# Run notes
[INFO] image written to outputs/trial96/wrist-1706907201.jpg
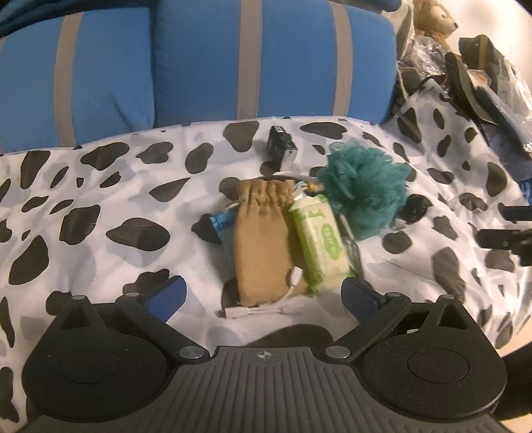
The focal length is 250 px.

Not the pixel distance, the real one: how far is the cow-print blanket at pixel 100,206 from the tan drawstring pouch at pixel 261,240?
~9.1 inches
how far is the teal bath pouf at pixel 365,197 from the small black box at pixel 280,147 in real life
~7.0 inches
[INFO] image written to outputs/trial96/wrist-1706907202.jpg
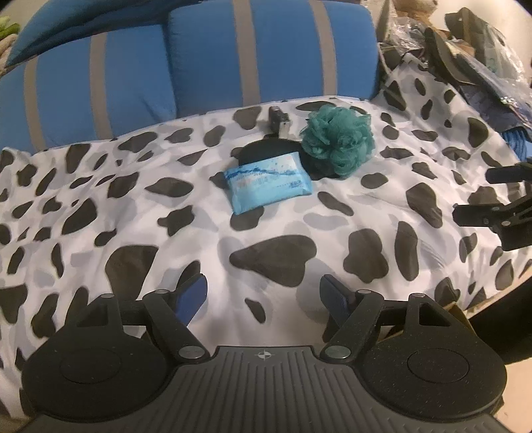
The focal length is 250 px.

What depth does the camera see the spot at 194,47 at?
~18.9 inches
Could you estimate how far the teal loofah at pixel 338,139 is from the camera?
~14.5 inches
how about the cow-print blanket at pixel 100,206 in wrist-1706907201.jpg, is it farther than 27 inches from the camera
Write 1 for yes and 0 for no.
0
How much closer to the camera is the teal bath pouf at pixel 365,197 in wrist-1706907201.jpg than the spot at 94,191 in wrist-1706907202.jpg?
4.7 inches
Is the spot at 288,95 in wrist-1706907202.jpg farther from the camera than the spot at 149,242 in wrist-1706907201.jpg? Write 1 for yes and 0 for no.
1
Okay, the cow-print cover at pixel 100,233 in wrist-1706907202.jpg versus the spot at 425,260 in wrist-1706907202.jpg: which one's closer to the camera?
the spot at 425,260 in wrist-1706907202.jpg
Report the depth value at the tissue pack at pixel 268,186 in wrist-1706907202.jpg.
~14.6 inches
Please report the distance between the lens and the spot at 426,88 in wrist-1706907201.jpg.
~18.4 inches
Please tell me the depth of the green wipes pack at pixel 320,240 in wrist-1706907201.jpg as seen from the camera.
~10.4 inches
